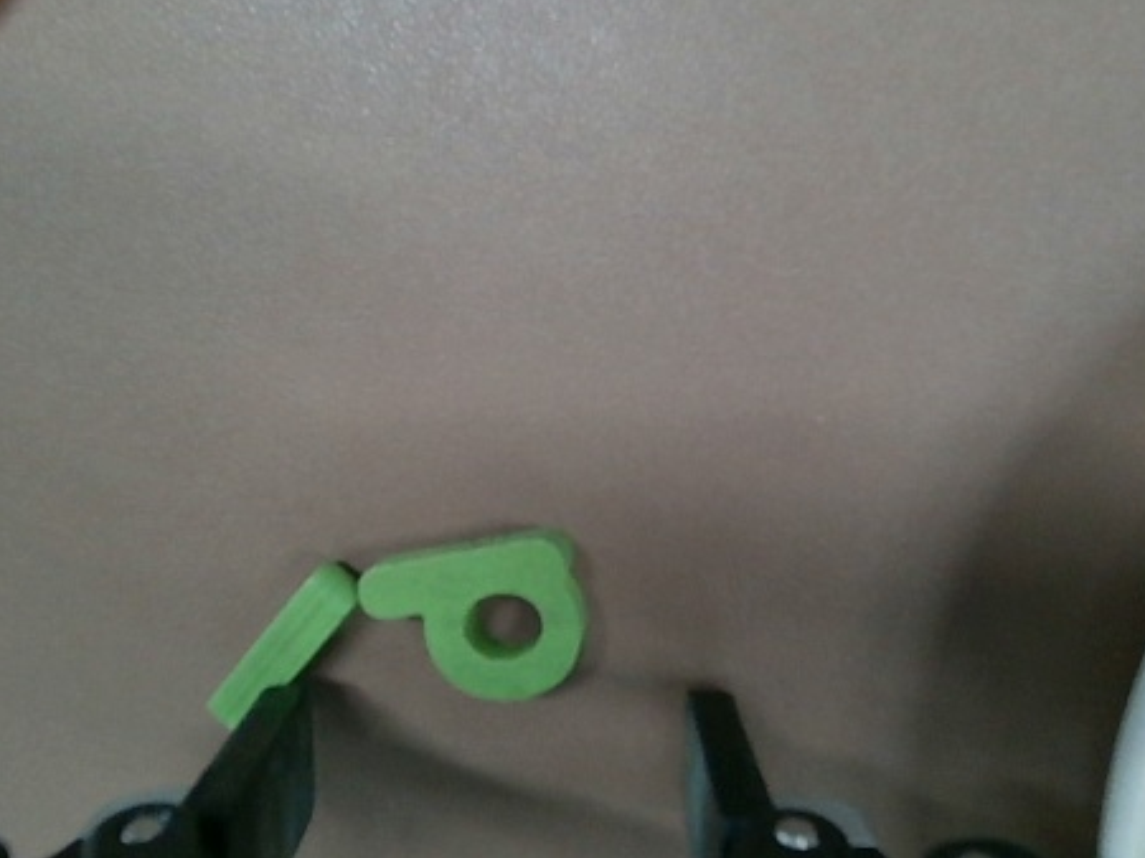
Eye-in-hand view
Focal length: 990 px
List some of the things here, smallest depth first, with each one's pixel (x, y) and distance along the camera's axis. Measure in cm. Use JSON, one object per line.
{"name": "green foam letter", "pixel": [443, 587], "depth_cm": 14.7}
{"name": "green foam letter", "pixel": [328, 595], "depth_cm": 14.9}

